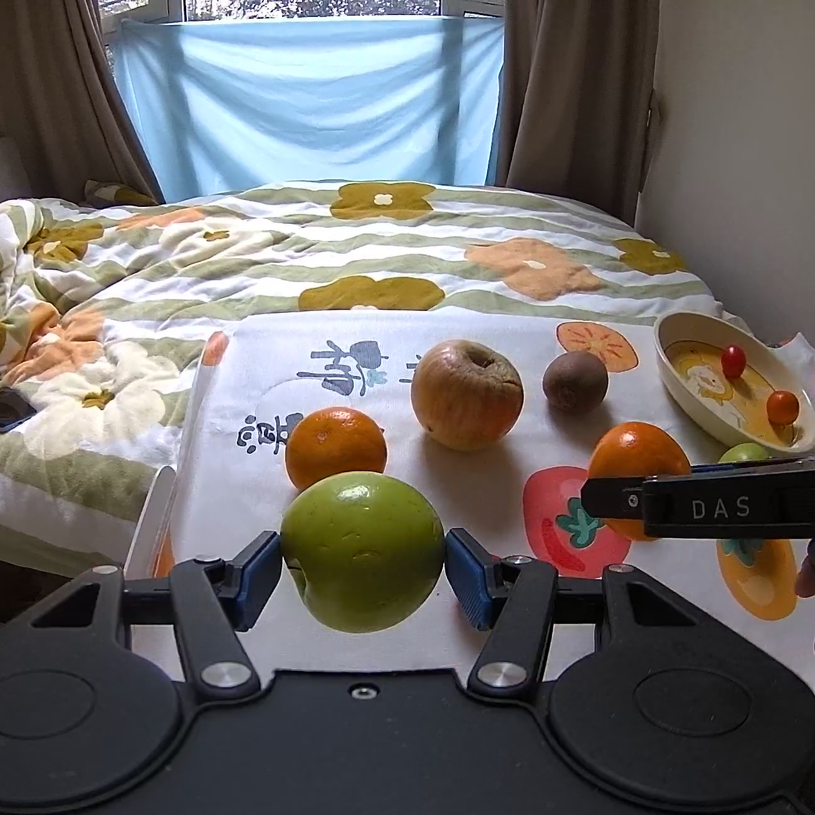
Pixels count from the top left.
To bring the green apple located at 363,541 horizontally closer to the phone, is moving it leftward in the image the wrong way?
no
Suppose a coordinate system puts the small red tomato located at 732,360 at a higher x than the green apple. Toward which image side, left or right, does x increase?
right
Suppose the phone leans over sideways onto the small red tomato located at 732,360. Which side of the phone should be propped, left or right, camera's view?
right
Pushing it toward the image centre, which direction does the kiwi go: right or left?
left
Would lifting the kiwi straight up in the picture leave it on the left side of the image?
no
